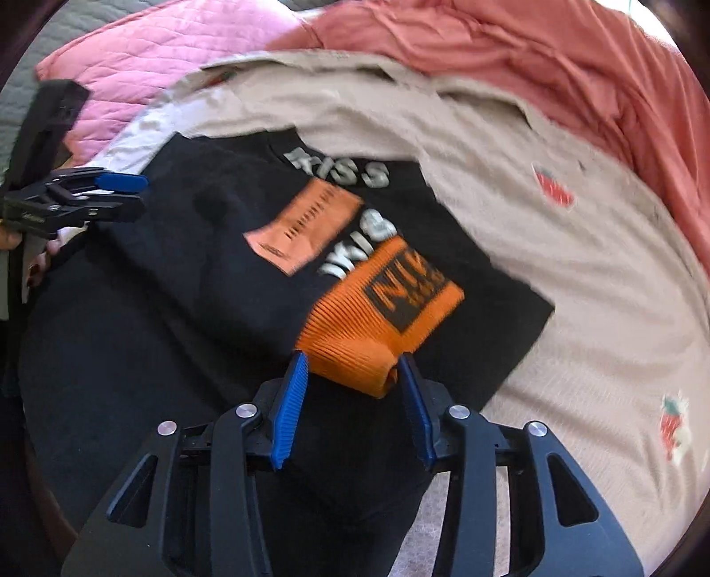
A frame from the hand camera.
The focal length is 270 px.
1. How much distance separates the camera from the spot at (365, 95) in centimetres?
29.7cm
2. Who is nearer to the camera, the spot at (195, 213) or the spot at (534, 185)?
The spot at (195, 213)
3. What is the distance between the camera and the spot at (539, 184) in centimetres?
20.9cm
4. What's the z-distance of the spot at (238, 298) from the camera in centimetres?
12.4cm
5. please estimate depth for the spot at (378, 461)
I need it in centimetres.
10.2cm
6. Work out how far the spot at (365, 95) is from the spot at (534, 185). I need it in centimetres.
24.3cm
7. does the spot at (440, 311) exceed 5cm in distance from the camera
True or false?
True
